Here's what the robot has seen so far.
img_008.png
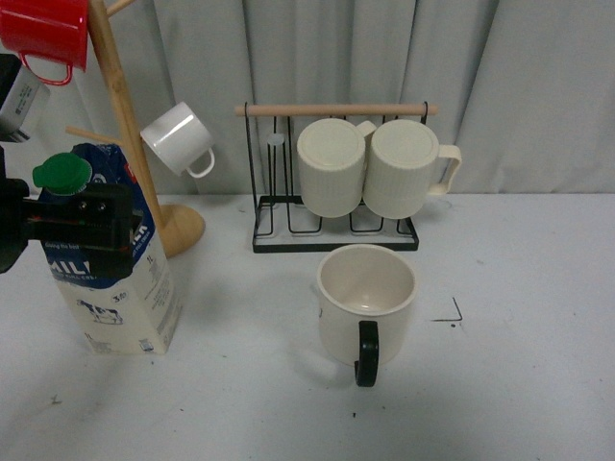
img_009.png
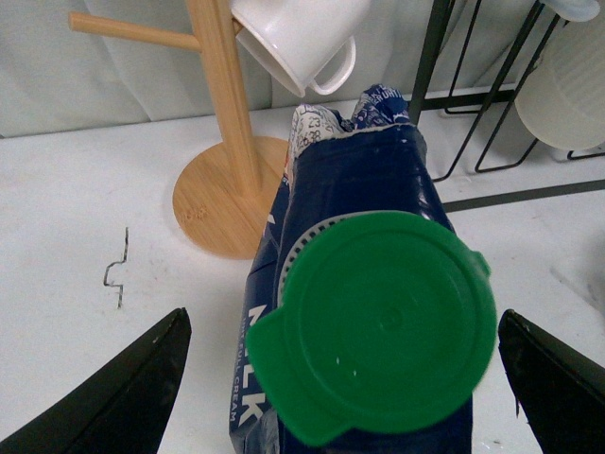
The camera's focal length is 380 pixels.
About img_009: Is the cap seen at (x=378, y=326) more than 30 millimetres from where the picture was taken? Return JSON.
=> {"answer": true}
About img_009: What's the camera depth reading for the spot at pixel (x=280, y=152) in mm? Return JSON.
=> {"answer_mm": 328}
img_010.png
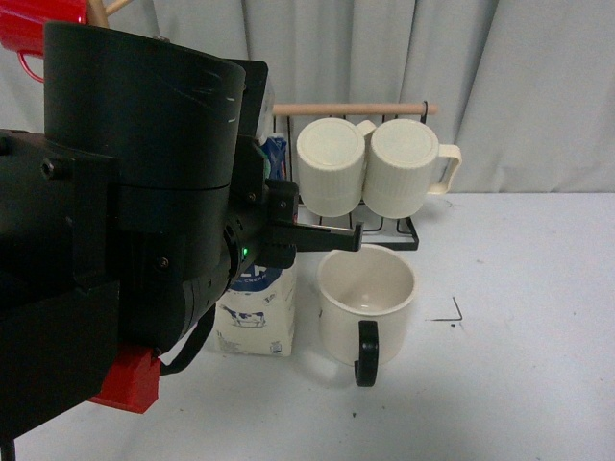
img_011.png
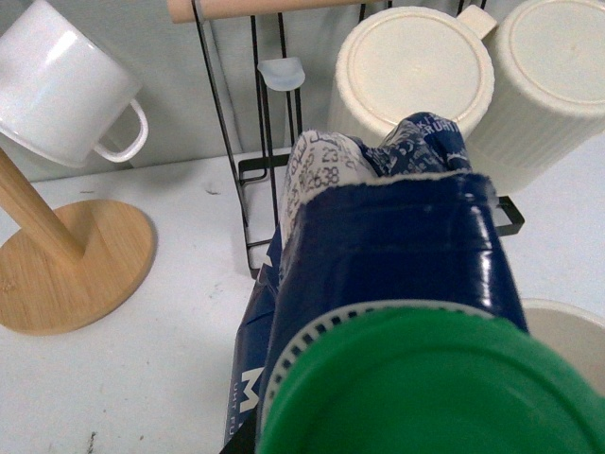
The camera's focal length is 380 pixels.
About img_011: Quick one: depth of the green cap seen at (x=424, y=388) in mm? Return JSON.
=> {"answer_mm": 51}
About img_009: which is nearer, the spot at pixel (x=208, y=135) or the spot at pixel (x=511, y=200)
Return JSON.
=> {"answer": "spot at pixel (x=511, y=200)"}
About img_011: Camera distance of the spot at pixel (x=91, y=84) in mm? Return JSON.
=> {"answer_mm": 206}
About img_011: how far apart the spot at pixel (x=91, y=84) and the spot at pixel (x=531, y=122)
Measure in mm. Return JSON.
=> {"answer_mm": 233}
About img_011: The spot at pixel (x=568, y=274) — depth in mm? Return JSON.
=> {"answer_mm": 289}
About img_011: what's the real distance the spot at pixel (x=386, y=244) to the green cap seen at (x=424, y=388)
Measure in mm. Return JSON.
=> {"answer_mm": 20}
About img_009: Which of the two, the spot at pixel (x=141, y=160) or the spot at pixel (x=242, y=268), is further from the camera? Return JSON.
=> {"answer": "spot at pixel (x=141, y=160)"}
